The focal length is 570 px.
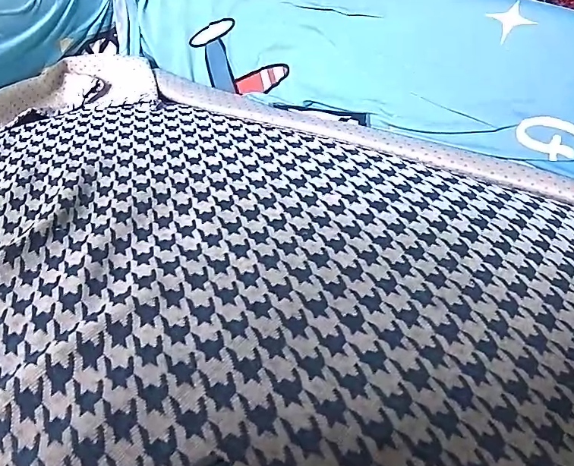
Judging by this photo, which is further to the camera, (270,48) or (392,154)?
(270,48)

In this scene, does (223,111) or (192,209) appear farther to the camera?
(223,111)

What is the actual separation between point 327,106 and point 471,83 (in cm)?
16.4

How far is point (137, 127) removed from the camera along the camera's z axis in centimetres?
59.5

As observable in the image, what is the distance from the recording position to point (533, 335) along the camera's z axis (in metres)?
0.313

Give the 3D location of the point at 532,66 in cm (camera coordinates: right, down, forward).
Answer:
(23.4, -17.5, 51.2)

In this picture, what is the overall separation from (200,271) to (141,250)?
2.10 inches

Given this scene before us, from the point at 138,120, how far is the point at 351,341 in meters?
0.416

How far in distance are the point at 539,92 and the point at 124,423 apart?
0.474m

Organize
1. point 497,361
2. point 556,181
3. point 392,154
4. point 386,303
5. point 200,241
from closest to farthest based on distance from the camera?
point 497,361
point 386,303
point 200,241
point 556,181
point 392,154

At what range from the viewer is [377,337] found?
314 millimetres

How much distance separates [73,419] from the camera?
250mm

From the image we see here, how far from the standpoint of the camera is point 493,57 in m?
0.532

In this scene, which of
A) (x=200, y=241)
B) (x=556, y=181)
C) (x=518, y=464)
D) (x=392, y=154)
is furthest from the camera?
(x=392, y=154)

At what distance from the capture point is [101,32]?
0.719m

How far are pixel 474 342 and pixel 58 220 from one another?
31.0 centimetres

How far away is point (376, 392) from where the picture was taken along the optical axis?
0.274 meters

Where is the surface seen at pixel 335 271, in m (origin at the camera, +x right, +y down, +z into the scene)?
(0.032, 0.025, 0.374)

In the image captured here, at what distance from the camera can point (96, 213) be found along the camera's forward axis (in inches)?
17.12

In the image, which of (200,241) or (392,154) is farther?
(392,154)

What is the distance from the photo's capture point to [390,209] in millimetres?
447

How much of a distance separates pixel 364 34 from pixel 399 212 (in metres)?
0.260

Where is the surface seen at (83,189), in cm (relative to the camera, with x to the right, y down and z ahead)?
(-17.4, -4.1, 46.0)
